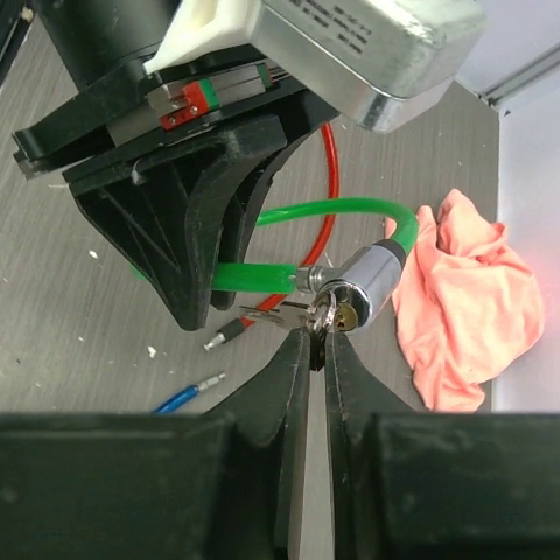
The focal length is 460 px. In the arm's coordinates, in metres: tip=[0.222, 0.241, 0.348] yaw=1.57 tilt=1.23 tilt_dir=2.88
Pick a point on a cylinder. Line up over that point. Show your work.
Cylinder: pixel (98, 35)
Where the gripper would land: (103, 385)
Error right in the image ≈ -0.075 m
Error up in the image ≈ 0.083 m
Image right, in the arm's axes = (cos(yaw), sin(yaw)) = (cos(1.57), sin(1.57)) = (0.001, 1.000)
Image up, in the arm's axes = (-sin(yaw), cos(yaw)) = (-1.000, 0.001)
Move = error right × image right + error up × image up = -0.075 × (0.001, 1.000) + 0.083 × (-1.000, 0.001) = (-0.083, -0.075) m
New position = tip + move = (0.222, 0.241) + (-0.083, -0.075) = (0.139, 0.166) m
Length of the move = √((-0.083)² + (-0.075)²) = 0.112 m
Lined up before moving (within 0.02 m)? 0.112 ≥ 0.02, so no
